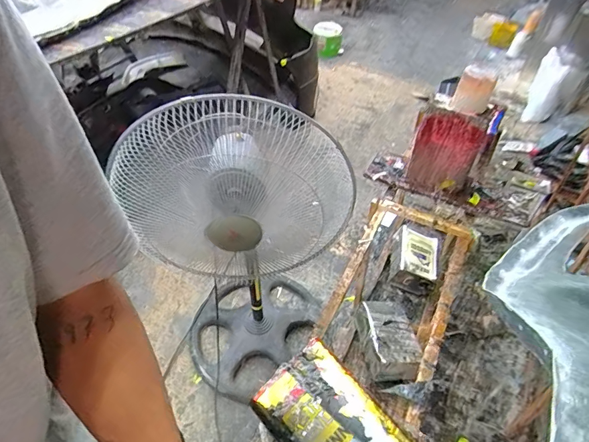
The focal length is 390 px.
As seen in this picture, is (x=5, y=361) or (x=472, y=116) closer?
(x=5, y=361)

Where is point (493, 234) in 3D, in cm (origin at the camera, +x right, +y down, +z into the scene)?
(91.9, 6.3, 177.8)

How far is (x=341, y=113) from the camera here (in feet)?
8.015

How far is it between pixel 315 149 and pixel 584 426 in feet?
1.854

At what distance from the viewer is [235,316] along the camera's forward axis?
1.358m

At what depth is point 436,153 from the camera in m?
1.102

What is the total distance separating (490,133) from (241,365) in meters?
1.101

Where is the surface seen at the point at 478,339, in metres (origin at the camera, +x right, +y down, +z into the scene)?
(0.669, 0.428, 1.397)

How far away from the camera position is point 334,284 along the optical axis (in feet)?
5.045

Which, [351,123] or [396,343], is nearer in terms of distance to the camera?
[396,343]

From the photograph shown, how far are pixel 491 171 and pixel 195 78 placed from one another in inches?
75.35

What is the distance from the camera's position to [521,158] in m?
2.078

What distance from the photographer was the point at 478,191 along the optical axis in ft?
3.772

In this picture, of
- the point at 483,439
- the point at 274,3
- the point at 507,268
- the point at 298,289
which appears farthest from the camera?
the point at 274,3

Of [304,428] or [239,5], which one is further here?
[239,5]

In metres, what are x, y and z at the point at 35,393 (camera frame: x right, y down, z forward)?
(-0.187, 0.124, 0.278)

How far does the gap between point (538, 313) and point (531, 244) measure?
0.242 m

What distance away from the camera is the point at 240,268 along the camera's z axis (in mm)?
1023

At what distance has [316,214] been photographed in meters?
0.815

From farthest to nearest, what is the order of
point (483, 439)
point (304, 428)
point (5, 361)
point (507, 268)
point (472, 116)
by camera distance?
point (483, 439), point (472, 116), point (507, 268), point (304, 428), point (5, 361)

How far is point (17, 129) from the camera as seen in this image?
0.725 feet

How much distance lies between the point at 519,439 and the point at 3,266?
4.348ft

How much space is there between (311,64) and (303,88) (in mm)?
139
